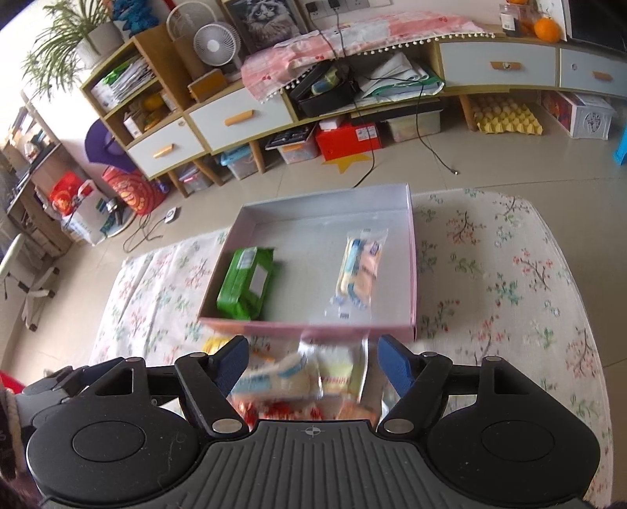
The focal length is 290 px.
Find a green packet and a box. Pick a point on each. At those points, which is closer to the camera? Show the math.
Green packet: at (245, 287), depth ≈ 34.2 cm
Box: at (308, 228), depth ≈ 42.4 cm
Comparison: 34.2 < 42.4
Answer: green packet
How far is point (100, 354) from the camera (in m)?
0.435
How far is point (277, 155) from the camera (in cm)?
121.0
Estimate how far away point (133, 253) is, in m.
1.267
